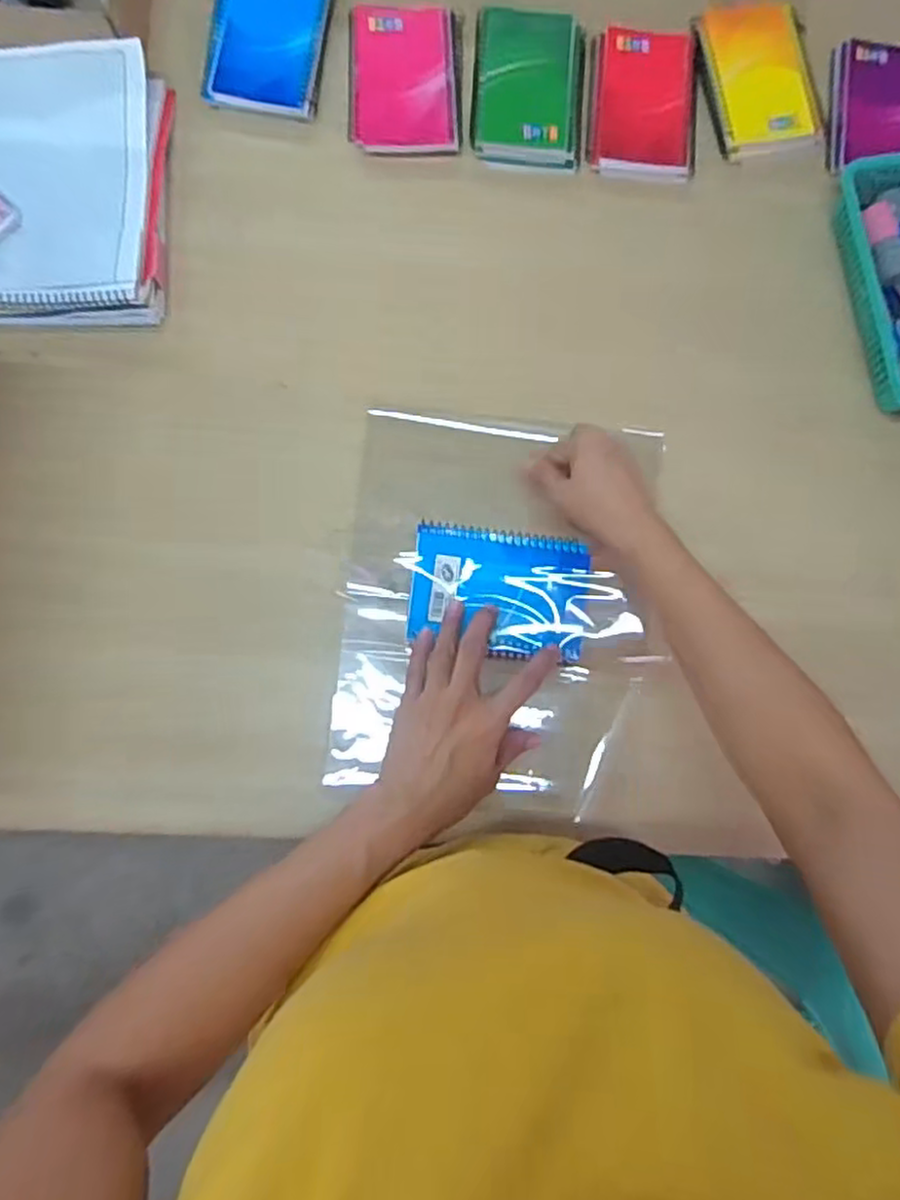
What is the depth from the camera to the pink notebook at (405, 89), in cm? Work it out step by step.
Edge pixels: (405, 6), (405, 155)
Physical span across the line of sight ≈ 13.2 cm
Apparent span = 155 − 6 = 149 px
Focal length ≈ 710 px
Depth = focal length × physical span ÷ apparent span = 710 × 13.2 ÷ 149 = 62.9 cm
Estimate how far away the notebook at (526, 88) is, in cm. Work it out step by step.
Edge pixels: (526, 10), (526, 167)
Physical span across the line of sight ≈ 13.8 cm
Apparent span = 167 − 10 = 157 px
Depth = focal length × physical span ÷ apparent span = 710 × 13.8 ÷ 157 = 62.4 cm
